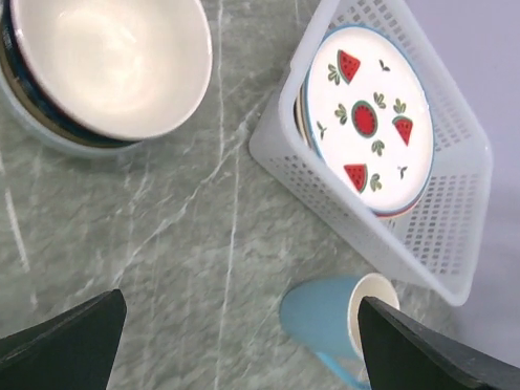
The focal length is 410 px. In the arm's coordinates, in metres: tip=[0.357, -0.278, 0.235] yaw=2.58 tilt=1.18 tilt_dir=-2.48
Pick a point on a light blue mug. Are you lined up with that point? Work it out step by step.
Light blue mug: at (321, 308)
Going straight down, the gripper lands at: (68, 311)
Gap right in the picture ≈ 0.205 m
Gap up in the picture ≈ 0.008 m
Picture right, in the arm's axes = (cos(yaw), sin(yaw)) = (cos(2.58), sin(2.58)) = (-0.846, 0.533)
Picture up, in the arm's axes = (-sin(yaw), cos(yaw)) = (-0.533, -0.846)
Move = gap right × picture right + gap up × picture up = 0.205 × (-0.846, 0.533) + 0.008 × (-0.533, -0.846) = (-0.178, 0.102) m
Target = tip + move = (0.357, -0.278) + (-0.178, 0.102) = (0.179, -0.176) m
Distance to move = √((-0.178)² + 0.102²) = 0.205 m
Lined up (within 0.02 m)? 0.205 ≥ 0.02, so no
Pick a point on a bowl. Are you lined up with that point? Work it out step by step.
Bowl: at (125, 65)
Going straight down, the gripper lands at: (68, 311)
Gap right in the picture ≈ -0.002 m
Gap up in the picture ≈ 0.163 m
Picture right, in the arm's axes = (cos(yaw), sin(yaw)) = (cos(2.58), sin(2.58)) = (-0.846, 0.533)
Picture up, in the arm's axes = (-sin(yaw), cos(yaw)) = (-0.533, -0.846)
Move = gap right × picture right + gap up × picture up = -0.002 × (-0.846, 0.533) + 0.163 × (-0.533, -0.846) = (-0.085, -0.139) m
Target = tip + move = (0.357, -0.278) + (-0.085, -0.139) = (0.272, -0.417) m
Distance to move = √((-0.085)² + (-0.139)²) = 0.163 m
Lined up (within 0.02 m)? 0.163 ≥ 0.02, so no
